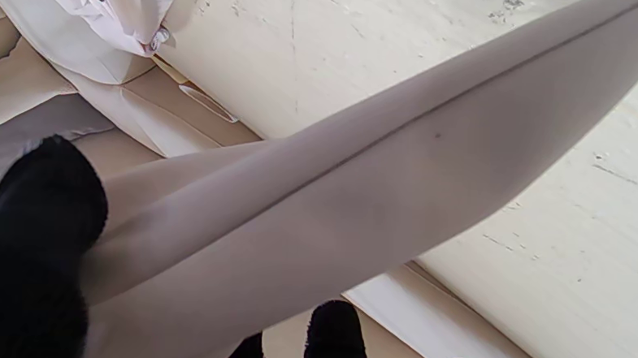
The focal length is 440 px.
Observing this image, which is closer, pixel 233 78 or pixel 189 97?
pixel 233 78

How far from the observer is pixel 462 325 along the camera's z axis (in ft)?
1.483

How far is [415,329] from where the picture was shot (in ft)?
1.457

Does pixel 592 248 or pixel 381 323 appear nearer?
pixel 592 248

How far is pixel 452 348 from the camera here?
1.434ft

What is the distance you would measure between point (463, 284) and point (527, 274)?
97 mm

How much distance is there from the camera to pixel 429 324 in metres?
0.448

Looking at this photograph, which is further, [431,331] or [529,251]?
[431,331]

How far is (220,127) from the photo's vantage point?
61.4 centimetres

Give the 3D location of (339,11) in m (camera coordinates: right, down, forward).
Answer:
(0.011, -0.108, 0.307)

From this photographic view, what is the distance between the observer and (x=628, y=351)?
32.7 centimetres

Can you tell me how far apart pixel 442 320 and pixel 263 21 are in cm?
32.6

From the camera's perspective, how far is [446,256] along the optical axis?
1.418 ft

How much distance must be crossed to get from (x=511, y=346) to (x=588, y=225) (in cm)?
21.8

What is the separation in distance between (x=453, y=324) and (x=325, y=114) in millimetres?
238

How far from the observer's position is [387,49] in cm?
29.7

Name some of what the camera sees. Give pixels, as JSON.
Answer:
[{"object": "pouch", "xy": [386, 171]}]

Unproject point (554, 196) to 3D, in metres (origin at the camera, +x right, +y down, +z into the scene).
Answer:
(0.130, 0.011, 0.279)
